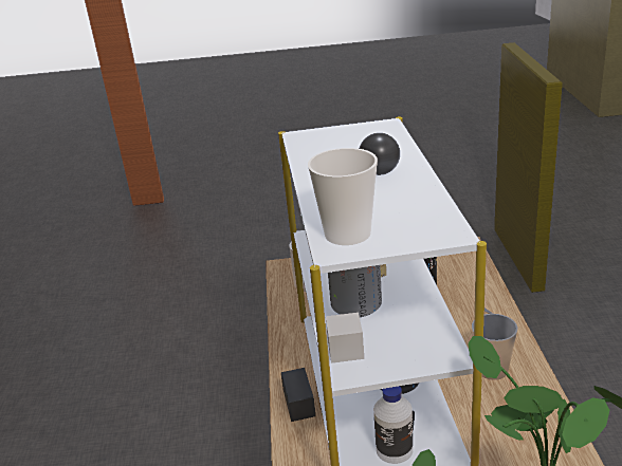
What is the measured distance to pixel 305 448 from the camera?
4.088 feet

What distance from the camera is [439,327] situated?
3.756ft

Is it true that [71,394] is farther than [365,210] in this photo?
Yes

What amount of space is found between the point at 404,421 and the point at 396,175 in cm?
38.7

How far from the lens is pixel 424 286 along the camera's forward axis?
1.245 metres

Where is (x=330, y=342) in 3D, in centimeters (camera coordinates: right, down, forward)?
(2.9, 16.2, 107.5)

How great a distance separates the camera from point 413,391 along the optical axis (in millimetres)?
1327

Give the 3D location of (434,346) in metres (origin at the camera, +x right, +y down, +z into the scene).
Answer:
(0.188, 0.172, 1.105)

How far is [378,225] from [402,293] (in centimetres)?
25.4

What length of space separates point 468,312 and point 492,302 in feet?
0.209

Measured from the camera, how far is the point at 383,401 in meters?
1.151

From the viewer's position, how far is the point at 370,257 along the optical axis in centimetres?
94.5

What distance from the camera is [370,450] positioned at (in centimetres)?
121.3

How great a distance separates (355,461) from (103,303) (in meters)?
1.829

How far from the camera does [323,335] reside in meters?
0.982

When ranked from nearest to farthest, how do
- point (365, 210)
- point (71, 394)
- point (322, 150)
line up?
point (365, 210), point (322, 150), point (71, 394)
